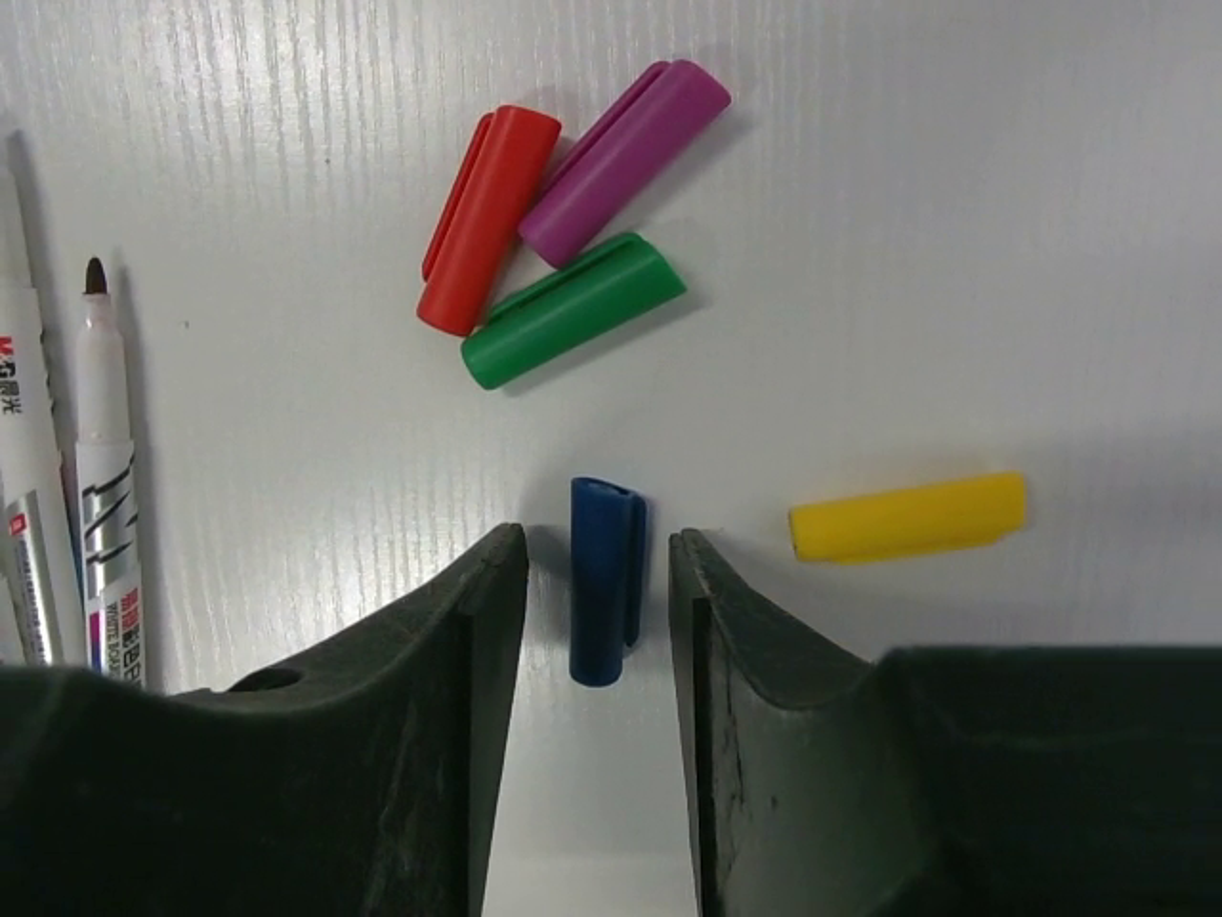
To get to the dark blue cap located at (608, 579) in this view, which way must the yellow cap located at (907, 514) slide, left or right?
left
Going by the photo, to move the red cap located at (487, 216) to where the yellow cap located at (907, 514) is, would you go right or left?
right
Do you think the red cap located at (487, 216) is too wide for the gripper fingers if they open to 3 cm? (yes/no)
no
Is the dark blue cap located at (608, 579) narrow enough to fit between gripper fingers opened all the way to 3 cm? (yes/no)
yes
